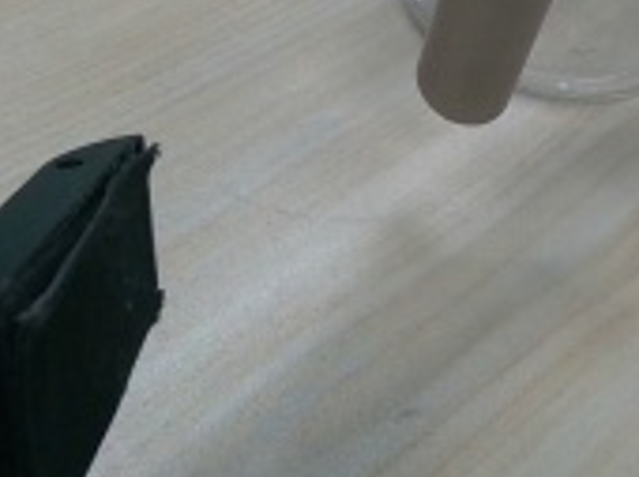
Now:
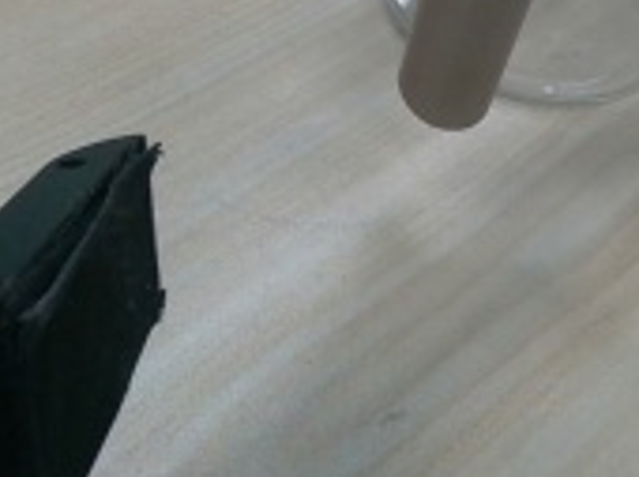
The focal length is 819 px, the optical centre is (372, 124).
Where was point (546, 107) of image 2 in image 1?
[562, 102]
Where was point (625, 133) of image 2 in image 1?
out of view
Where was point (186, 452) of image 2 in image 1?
[200, 446]
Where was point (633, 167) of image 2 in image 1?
out of view
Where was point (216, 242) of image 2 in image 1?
[230, 235]
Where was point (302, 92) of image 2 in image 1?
[317, 85]
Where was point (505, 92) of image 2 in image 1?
[522, 87]
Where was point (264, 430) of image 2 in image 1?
[279, 424]
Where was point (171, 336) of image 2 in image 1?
[187, 327]
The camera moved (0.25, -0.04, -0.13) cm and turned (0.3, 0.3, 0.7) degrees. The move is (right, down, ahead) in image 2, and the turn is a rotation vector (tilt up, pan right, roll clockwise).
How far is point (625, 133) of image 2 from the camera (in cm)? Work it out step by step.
In image 1: out of view, so can't triangulate
Depth ~ 18.9 cm
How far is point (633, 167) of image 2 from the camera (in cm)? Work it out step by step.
In image 1: out of view, so can't triangulate
Depth ~ 18.3 cm
